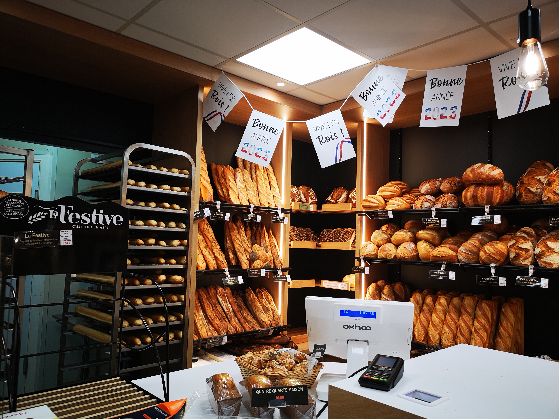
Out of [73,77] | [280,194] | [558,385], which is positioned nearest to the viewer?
[558,385]

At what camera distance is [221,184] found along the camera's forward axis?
375 cm

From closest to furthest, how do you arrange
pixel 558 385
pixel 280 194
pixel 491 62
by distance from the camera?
1. pixel 558 385
2. pixel 491 62
3. pixel 280 194

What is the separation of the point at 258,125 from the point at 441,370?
2.64 metres

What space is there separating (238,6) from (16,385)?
2.18 metres

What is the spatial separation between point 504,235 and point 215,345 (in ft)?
7.94

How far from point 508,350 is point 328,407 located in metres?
2.62

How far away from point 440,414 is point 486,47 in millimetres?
2718

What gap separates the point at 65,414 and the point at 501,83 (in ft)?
9.61

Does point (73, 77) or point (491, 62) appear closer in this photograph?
point (491, 62)

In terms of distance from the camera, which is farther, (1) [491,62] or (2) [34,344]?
(2) [34,344]

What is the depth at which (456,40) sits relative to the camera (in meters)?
2.74

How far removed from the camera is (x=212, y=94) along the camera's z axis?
128 inches

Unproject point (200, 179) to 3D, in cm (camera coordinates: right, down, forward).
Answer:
(-66, -25, 340)

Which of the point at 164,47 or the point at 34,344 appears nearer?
the point at 164,47

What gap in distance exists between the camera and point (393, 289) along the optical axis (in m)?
3.98

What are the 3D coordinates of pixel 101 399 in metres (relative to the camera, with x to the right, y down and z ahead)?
(-0.54, 0.58, 1.26)

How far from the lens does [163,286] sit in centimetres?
300

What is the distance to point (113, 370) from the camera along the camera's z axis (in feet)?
8.63

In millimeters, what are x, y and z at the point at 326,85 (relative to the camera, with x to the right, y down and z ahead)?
(408, -1069, 3551)

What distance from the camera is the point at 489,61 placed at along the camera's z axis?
2.93 m

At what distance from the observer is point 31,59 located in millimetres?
2930

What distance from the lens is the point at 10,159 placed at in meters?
2.96
